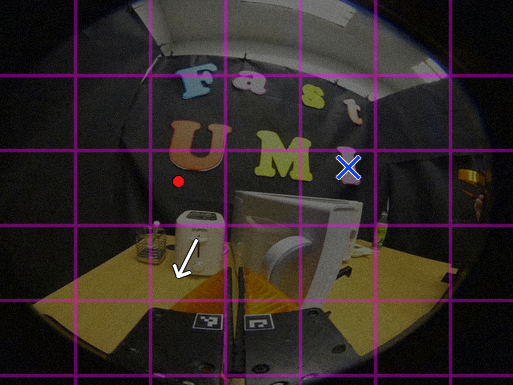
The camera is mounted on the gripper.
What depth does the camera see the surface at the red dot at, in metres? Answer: 0.735
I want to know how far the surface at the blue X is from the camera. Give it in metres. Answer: 0.951
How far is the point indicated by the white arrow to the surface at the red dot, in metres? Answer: 0.529
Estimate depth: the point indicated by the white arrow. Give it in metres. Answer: 0.328
